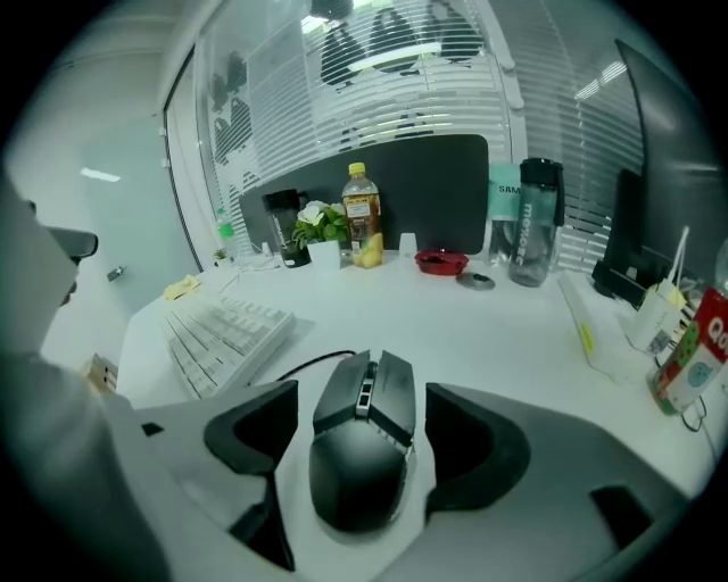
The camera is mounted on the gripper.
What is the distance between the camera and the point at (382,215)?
I'd estimate 14.1 inches.

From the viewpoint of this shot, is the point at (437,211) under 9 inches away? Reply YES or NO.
NO

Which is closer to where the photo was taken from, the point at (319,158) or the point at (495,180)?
Looks like the point at (495,180).

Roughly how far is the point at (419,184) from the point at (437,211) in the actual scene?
Close to 2.5 inches.

